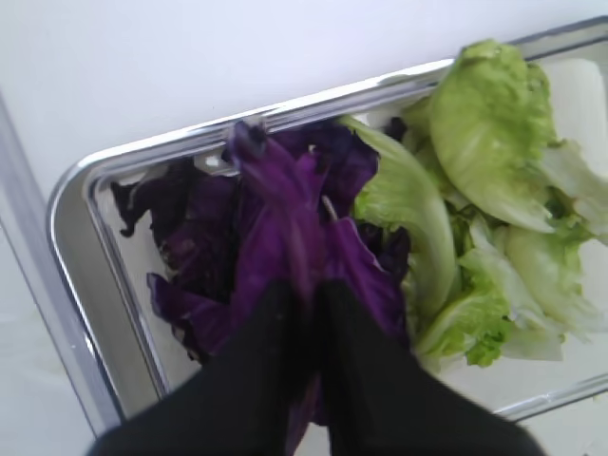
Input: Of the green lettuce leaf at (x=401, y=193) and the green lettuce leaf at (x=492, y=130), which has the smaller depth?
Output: It looks like the green lettuce leaf at (x=492, y=130) is nearer.
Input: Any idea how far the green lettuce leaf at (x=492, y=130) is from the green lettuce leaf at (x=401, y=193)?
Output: My estimate is 0.041 m.
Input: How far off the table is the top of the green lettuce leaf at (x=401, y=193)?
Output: Its top is 0.039 m up.
